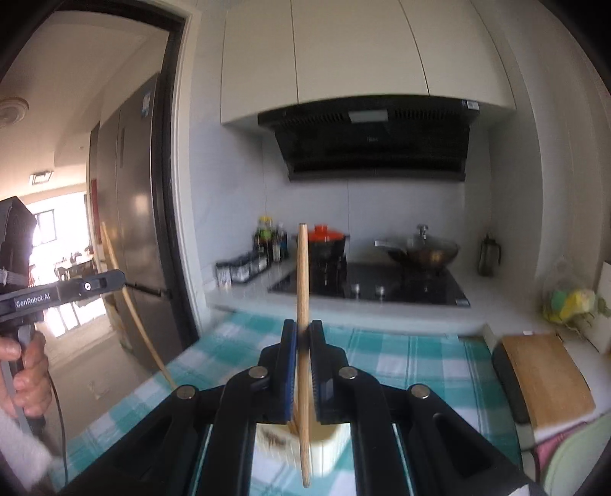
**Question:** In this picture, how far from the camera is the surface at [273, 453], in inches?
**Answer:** approx. 11.7 in

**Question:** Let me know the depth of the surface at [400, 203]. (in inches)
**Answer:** approx. 43.0 in

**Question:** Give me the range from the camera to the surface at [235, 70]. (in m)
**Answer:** approx. 0.793 m

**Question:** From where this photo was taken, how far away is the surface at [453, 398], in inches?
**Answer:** approx. 14.9 in

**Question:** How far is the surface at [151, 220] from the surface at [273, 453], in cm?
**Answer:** approx. 97.0 cm

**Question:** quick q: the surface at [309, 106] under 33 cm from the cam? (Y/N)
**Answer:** N

